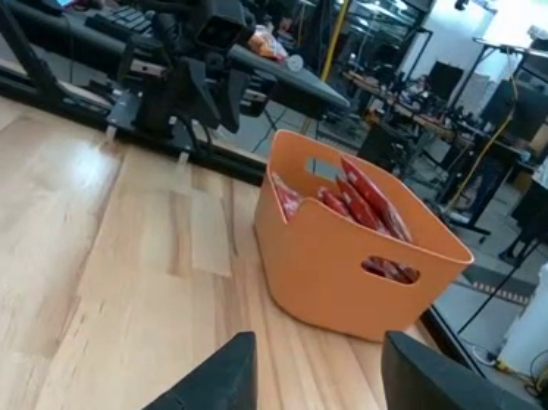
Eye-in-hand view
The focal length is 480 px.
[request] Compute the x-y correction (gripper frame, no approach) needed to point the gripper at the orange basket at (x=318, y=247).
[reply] 2.2 centimetres to the right and 7.5 centimetres down
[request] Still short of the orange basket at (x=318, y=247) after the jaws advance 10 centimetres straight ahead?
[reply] yes
